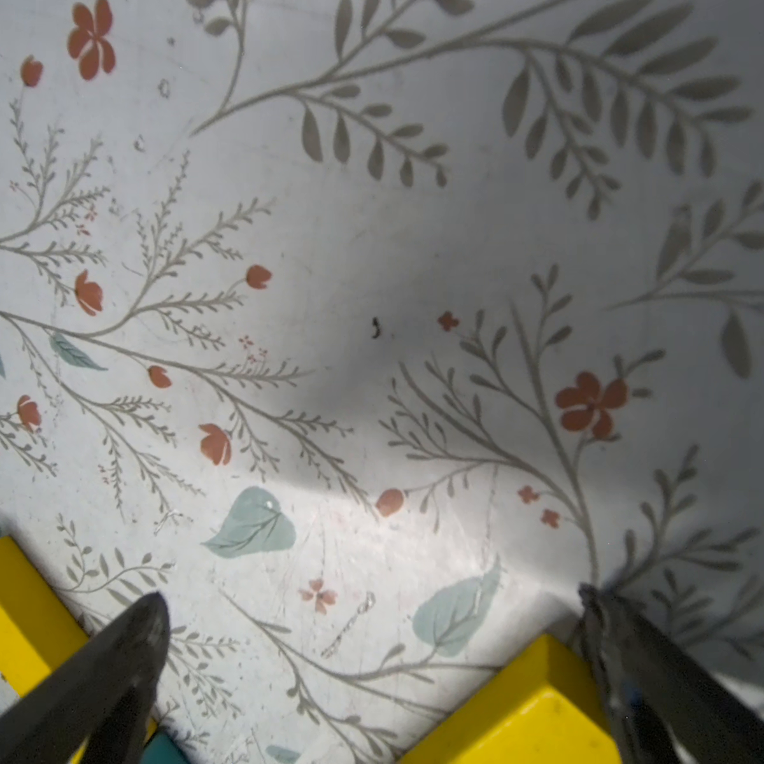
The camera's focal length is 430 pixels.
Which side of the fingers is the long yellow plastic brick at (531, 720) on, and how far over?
3.1 cm right.
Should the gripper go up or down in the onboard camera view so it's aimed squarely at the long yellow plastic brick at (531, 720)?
Down.
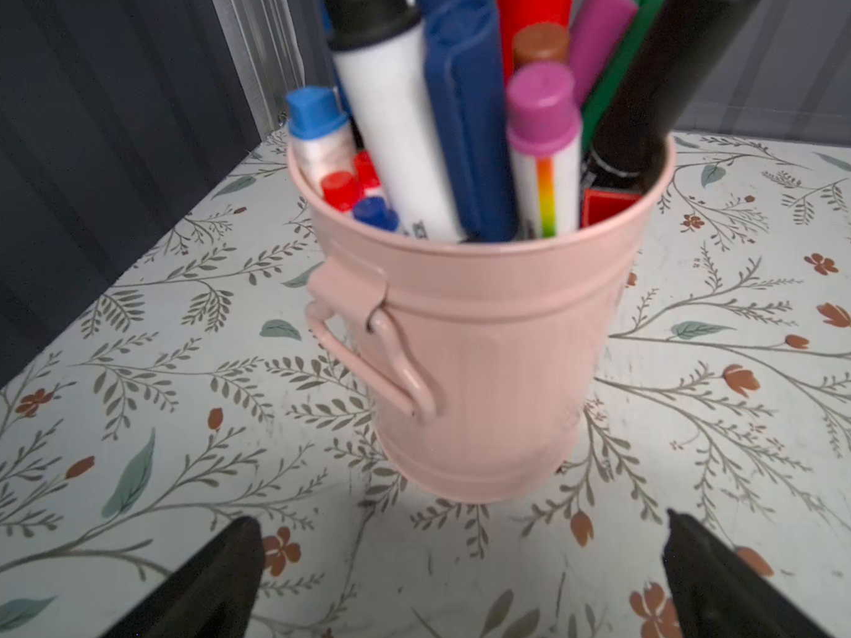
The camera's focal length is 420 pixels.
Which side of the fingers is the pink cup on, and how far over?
0.4 cm right.
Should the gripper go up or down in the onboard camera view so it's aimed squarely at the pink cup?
Up.
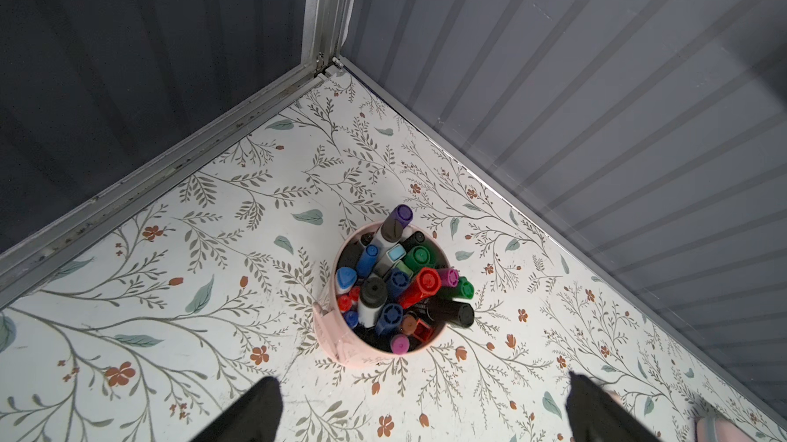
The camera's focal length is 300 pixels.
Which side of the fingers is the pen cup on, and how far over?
4.2 cm left.
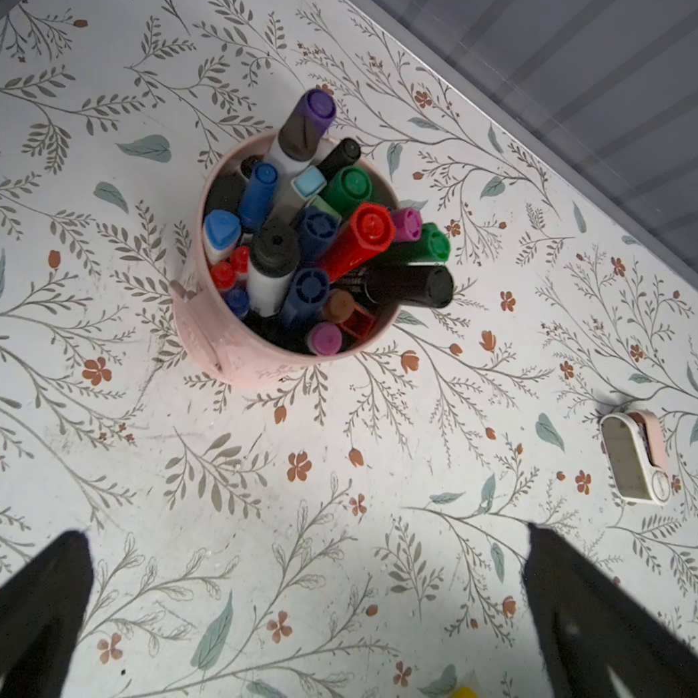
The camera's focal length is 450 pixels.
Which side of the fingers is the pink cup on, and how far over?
3.9 cm left.
